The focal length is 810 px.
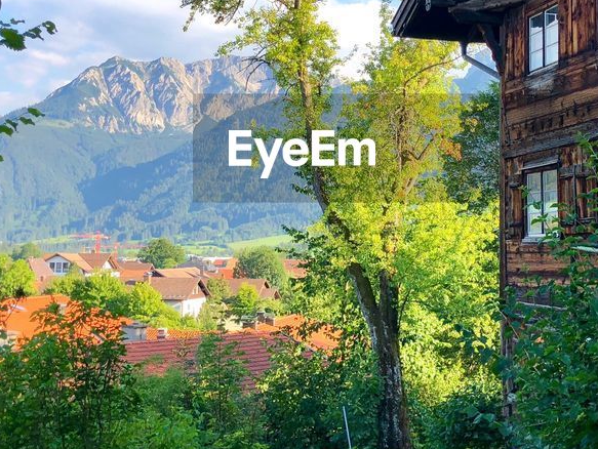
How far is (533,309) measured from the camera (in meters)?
4.74

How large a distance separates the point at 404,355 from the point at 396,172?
7642 millimetres

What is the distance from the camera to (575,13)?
10639 mm

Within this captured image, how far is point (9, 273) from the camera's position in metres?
10.2

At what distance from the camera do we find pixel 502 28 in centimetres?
1280

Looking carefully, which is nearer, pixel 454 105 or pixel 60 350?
pixel 60 350

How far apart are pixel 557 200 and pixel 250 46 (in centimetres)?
1061

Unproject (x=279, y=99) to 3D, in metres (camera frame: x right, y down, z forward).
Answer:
(-0.46, -3.17, 20.38)

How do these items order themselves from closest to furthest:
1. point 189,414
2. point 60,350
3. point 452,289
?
point 60,350
point 189,414
point 452,289

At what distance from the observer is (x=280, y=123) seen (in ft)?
69.5

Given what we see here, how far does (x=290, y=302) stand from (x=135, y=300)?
15.6 meters

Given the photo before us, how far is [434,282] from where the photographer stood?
21.2m

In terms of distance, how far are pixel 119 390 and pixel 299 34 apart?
11.6 meters

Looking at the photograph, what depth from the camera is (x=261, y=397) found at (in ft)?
68.8

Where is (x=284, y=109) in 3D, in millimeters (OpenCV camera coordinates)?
(-333, -2921, 20295)

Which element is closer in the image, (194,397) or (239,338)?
(194,397)

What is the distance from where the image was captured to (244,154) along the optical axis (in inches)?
849

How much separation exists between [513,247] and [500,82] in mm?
2818

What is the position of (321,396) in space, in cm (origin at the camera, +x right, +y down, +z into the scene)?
(67, 458, 2239)

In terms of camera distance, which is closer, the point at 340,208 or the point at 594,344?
the point at 594,344

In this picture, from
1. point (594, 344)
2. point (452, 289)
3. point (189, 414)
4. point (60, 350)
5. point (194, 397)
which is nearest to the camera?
point (594, 344)

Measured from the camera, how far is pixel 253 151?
2041 centimetres

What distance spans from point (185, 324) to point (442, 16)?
62.1 meters
